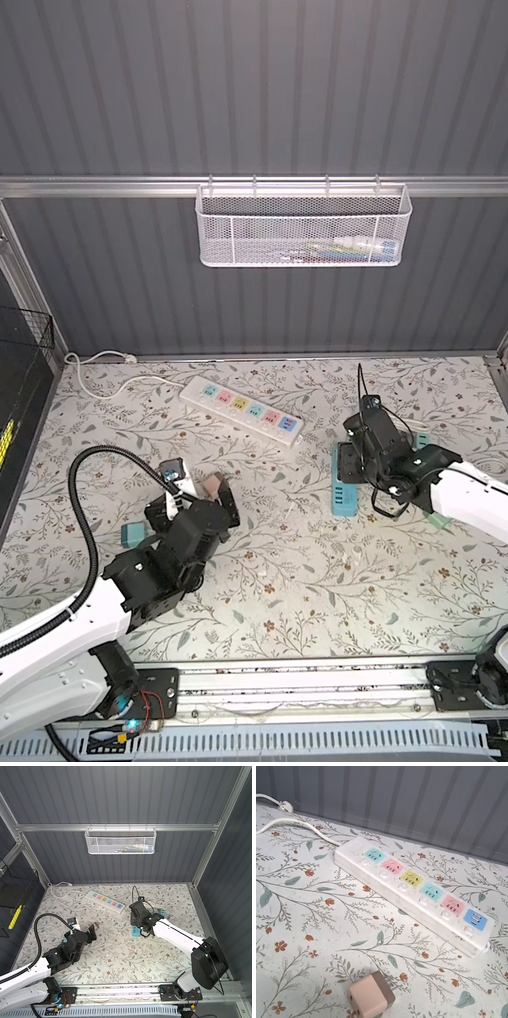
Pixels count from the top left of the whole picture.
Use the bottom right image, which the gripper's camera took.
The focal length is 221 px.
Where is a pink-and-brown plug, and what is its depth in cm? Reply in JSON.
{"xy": [371, 996], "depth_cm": 25.5}
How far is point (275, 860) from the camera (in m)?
0.40
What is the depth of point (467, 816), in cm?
52.2
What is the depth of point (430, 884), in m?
0.40
